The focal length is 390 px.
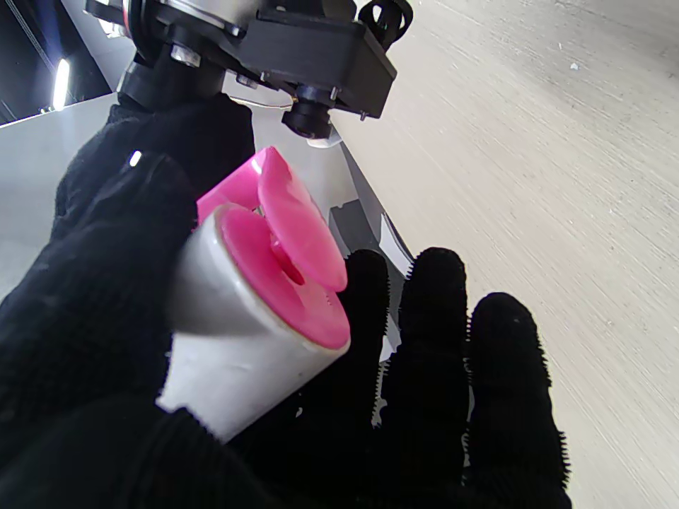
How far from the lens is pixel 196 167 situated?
0.500ft

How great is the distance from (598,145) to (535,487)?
0.23 m

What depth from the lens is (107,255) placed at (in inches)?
2.47

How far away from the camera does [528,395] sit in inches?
4.11

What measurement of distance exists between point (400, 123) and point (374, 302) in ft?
1.41

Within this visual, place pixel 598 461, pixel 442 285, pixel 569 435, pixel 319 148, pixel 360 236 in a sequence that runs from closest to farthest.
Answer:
pixel 442 285 < pixel 598 461 < pixel 569 435 < pixel 360 236 < pixel 319 148

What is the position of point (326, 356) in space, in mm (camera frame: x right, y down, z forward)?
(-3, 21, 80)

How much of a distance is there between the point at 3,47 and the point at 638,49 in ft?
20.23

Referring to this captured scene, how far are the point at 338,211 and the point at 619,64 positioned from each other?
24.42 inches

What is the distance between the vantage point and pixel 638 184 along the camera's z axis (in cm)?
23.4

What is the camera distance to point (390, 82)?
14.0cm

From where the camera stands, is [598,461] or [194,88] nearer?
[194,88]

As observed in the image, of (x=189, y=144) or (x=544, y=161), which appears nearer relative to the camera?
(x=189, y=144)

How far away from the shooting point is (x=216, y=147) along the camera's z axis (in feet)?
0.53

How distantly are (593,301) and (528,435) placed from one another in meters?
0.23

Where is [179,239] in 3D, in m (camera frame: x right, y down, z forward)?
(-0.033, -0.003, 0.077)

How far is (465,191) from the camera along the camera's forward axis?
407 millimetres

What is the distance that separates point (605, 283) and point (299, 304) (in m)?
0.27

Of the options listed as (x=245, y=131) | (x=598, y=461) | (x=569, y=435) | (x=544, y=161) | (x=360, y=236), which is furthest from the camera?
(x=360, y=236)

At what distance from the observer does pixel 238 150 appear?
17.2 centimetres

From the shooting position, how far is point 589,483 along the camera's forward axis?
353 millimetres

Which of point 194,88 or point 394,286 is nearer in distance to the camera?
point 194,88

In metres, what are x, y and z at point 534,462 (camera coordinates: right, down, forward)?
(0.046, 0.050, 0.096)
